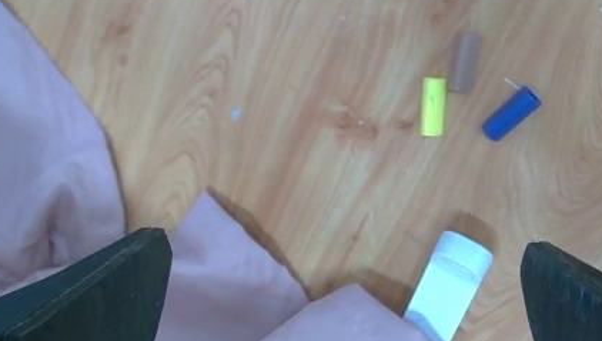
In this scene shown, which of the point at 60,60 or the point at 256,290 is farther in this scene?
the point at 60,60

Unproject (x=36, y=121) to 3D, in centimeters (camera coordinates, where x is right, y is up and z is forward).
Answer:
(-19.6, 3.6, 47.1)

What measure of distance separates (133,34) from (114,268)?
326mm

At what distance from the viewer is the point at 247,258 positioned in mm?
387

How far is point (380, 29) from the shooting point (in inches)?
13.26

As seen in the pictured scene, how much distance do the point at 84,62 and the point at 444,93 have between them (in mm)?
260

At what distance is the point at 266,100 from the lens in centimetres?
38.0

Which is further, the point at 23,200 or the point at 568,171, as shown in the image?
the point at 23,200

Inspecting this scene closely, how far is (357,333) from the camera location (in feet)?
1.107

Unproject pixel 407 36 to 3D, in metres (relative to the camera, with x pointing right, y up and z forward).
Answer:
(0.058, 0.073, 0.330)

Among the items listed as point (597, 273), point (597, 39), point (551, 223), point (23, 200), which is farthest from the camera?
point (23, 200)

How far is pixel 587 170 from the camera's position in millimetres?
300

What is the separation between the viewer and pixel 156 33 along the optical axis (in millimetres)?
408

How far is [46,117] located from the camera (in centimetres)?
46.6

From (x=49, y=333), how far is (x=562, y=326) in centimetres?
9.2

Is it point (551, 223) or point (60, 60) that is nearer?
point (551, 223)

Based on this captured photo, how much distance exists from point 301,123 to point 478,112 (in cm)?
10.6

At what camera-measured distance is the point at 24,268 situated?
1.475 ft

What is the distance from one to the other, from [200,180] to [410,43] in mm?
170

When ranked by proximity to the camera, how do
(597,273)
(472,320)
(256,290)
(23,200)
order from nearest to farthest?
(597,273) < (472,320) < (256,290) < (23,200)

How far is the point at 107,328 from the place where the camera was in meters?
0.116

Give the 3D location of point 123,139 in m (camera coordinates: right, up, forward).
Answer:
(-0.123, 0.022, 0.440)

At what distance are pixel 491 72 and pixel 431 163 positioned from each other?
0.195ft
